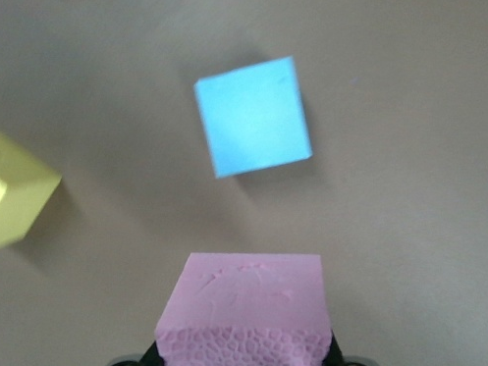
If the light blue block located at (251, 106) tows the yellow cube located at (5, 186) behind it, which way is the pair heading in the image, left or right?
right

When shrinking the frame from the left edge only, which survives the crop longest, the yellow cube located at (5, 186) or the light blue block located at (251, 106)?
the light blue block

